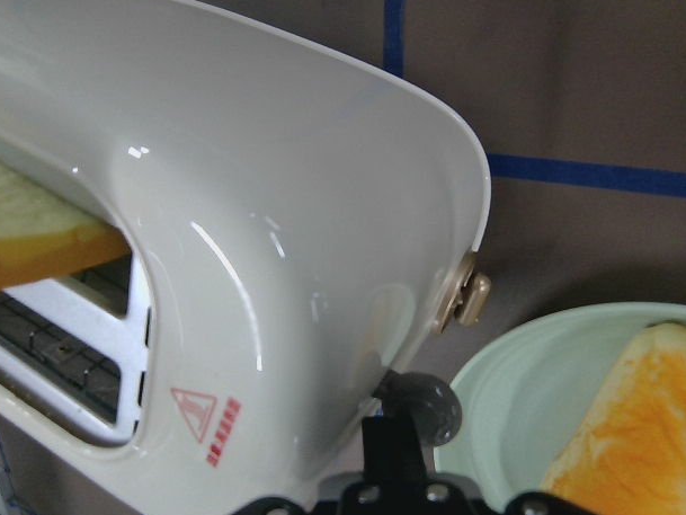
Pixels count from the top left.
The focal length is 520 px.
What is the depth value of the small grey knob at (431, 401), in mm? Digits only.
154

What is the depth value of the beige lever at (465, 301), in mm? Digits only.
212

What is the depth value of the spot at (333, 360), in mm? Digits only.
125

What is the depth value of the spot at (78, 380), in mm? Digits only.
166

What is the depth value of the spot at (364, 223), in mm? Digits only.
133

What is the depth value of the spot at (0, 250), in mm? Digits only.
118

